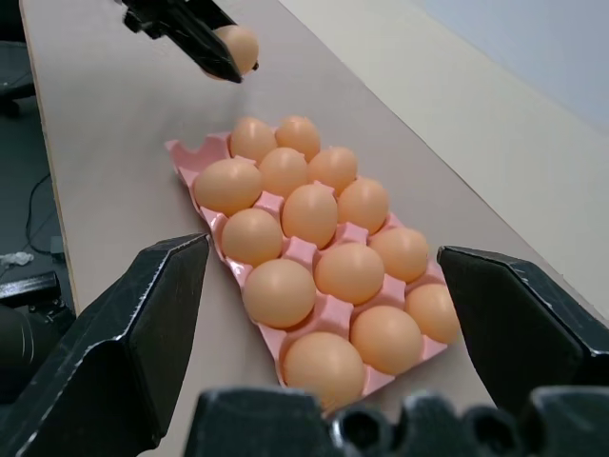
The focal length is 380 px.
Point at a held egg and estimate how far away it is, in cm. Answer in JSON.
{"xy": [239, 46], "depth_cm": 31.7}
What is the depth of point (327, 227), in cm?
25.7
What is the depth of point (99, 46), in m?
0.427
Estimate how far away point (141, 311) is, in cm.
6.1
